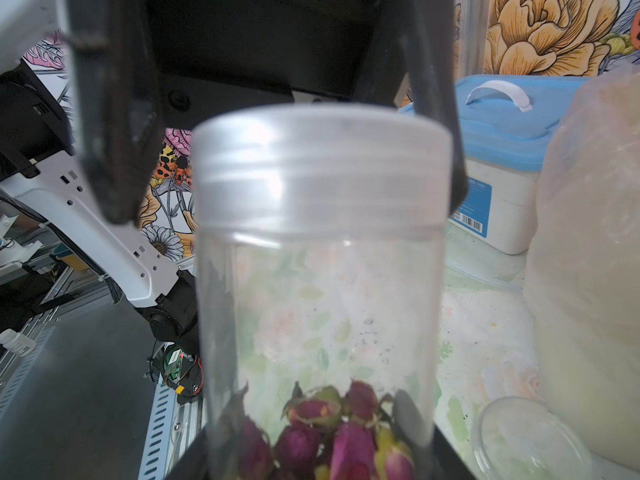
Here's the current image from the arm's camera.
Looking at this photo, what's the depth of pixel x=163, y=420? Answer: roughly 396 millimetres
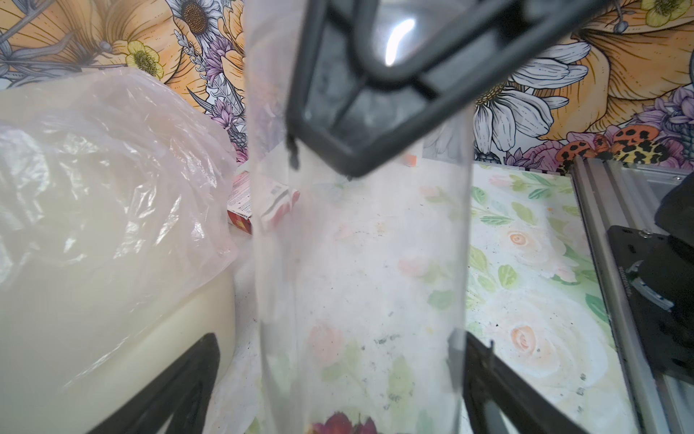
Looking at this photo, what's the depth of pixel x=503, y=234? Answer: roughly 381 millimetres
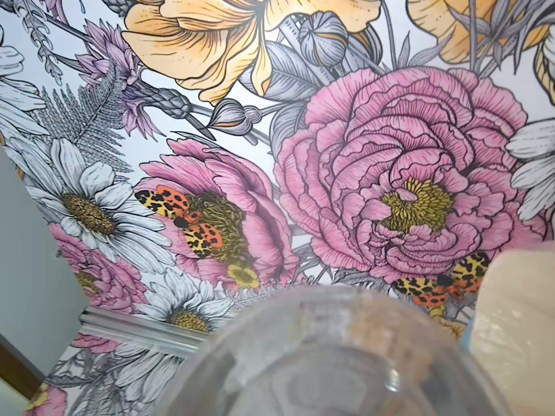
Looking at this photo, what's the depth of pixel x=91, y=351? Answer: roughly 870 millimetres
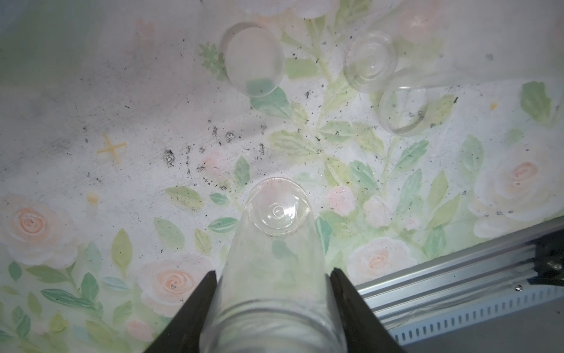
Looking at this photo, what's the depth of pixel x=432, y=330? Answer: roughly 313 millimetres
